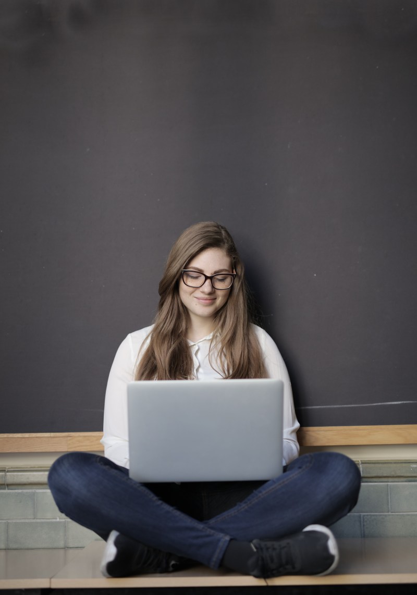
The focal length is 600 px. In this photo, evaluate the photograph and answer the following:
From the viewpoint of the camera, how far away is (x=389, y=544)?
83.9 inches

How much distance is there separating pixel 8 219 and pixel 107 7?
0.97m

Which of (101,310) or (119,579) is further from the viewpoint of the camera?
(101,310)

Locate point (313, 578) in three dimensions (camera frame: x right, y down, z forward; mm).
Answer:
(271, 724, 1549)

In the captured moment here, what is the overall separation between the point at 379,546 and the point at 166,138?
1.73 m

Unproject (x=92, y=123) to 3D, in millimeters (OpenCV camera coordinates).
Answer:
(-476, -710, 2453)

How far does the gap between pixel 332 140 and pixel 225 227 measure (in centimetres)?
57

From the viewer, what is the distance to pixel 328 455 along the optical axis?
1684 millimetres

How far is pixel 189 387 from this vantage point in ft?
4.96

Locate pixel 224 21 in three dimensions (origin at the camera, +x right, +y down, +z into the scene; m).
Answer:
(0.07, -1.13, 2.46)

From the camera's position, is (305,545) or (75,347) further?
(75,347)

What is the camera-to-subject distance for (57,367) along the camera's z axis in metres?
2.37

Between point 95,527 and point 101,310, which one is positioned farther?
point 101,310

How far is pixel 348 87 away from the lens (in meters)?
2.44

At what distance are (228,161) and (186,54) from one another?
1.56 ft

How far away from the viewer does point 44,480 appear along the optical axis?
2316mm

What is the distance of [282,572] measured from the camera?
154 cm

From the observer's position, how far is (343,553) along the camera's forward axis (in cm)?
194

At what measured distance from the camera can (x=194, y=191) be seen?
7.93 ft

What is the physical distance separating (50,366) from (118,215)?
0.66m

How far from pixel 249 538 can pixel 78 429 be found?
0.96 meters
